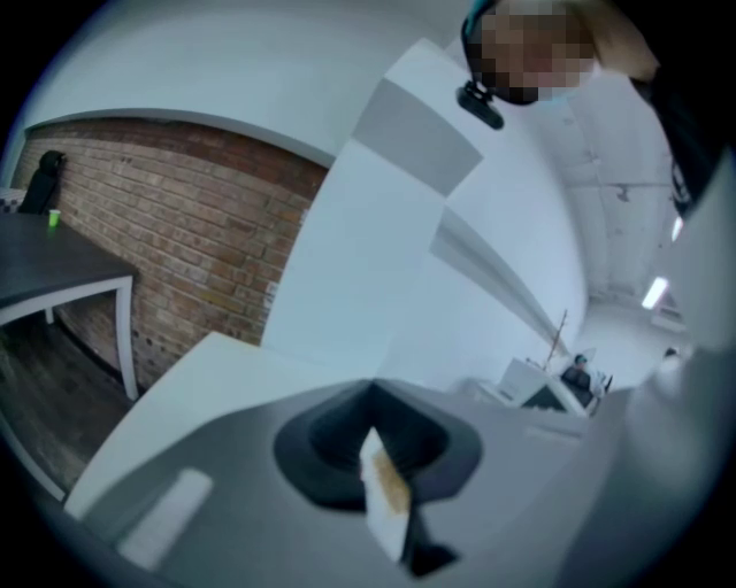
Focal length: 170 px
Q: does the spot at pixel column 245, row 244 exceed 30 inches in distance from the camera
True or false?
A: False.
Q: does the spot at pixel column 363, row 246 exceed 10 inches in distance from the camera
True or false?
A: True.
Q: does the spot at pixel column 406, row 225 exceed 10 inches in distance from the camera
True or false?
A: True.
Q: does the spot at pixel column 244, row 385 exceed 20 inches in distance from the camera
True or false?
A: False.
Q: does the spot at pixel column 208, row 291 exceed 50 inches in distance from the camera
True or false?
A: False.
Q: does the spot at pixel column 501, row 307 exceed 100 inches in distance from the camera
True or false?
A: False.
